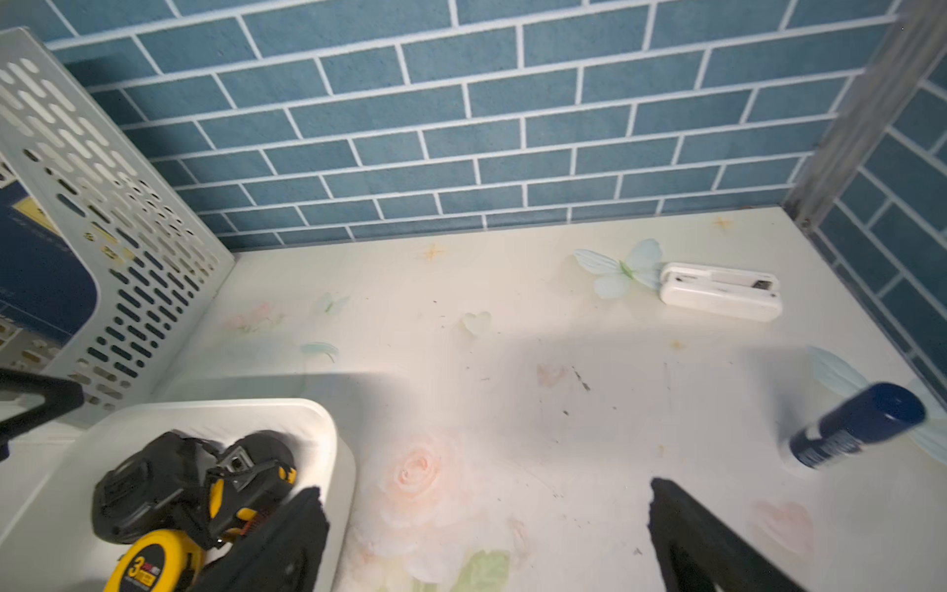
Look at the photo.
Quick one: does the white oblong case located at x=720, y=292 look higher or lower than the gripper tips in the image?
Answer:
Higher
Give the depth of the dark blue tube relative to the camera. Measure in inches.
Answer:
8.2 inches
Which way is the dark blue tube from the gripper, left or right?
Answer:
Right
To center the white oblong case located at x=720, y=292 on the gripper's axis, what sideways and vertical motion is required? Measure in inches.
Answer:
Right by 9.5 inches; down by 1.9 inches
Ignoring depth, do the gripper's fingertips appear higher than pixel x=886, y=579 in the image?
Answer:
Yes
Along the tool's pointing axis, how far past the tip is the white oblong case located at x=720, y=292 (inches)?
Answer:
9.7 inches
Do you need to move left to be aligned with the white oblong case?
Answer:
No
